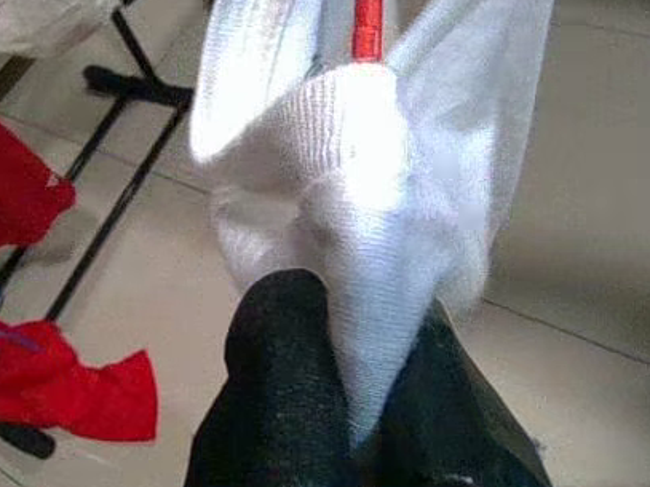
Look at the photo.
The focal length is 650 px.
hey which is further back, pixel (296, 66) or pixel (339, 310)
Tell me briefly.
The more distant is pixel (296, 66).
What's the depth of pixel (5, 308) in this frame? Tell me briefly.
Roughly 1020 mm from the viewpoint.
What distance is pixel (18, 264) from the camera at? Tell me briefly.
That's 1056 mm.
